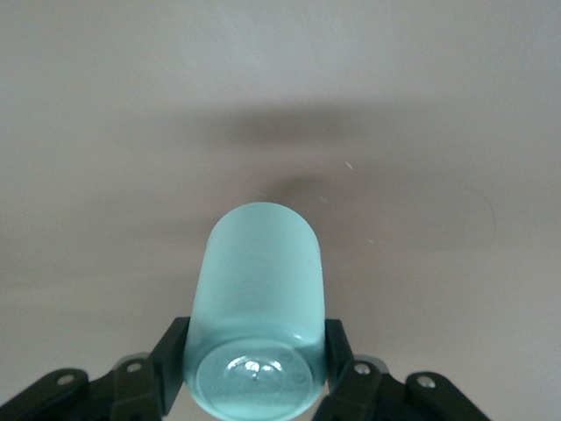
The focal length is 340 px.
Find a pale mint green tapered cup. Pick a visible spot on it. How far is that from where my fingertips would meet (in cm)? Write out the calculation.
Where the fingertips would meet: at (260, 335), depth ≈ 16.4 cm
Pale mint green tapered cup: at (254, 361), depth ≈ 12.2 cm
Ahead = object depth − fingertip depth = 12.2 − 16.4 = -4.2 cm
Right of the fingertips ≈ 0.1 cm
Down from the fingertips ≈ -0.6 cm
Straight-line distance = √(ahead² + right² + down²) = √((-4.2)² + 0.1² + (-0.6)²) = 4.2 cm
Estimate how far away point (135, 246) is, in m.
0.331
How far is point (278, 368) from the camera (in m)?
0.123
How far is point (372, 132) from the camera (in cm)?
29.4
